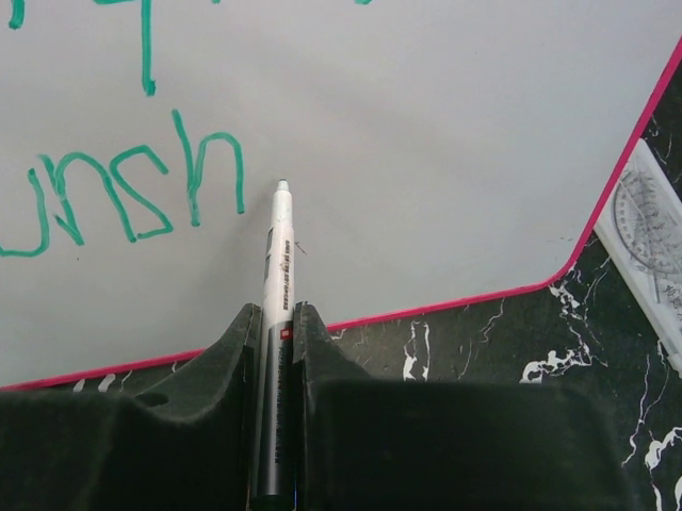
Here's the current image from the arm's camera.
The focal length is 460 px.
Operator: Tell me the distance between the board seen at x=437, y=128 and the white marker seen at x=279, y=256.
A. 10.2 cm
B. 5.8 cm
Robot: A.
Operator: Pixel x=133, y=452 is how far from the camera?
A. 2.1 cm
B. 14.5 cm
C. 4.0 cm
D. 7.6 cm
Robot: C.
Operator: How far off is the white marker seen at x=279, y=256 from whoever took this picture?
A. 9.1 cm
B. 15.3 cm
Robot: B.
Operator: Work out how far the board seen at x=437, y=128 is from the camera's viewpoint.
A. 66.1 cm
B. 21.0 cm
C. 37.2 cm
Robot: B.
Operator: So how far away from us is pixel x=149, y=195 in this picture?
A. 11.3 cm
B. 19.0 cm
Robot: B.
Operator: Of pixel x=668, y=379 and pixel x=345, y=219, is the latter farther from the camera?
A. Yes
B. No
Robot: B.
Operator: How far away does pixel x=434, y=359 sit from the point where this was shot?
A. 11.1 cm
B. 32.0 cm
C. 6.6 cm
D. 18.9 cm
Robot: B.
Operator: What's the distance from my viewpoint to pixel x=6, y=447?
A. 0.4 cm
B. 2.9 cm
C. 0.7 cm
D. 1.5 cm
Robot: B.
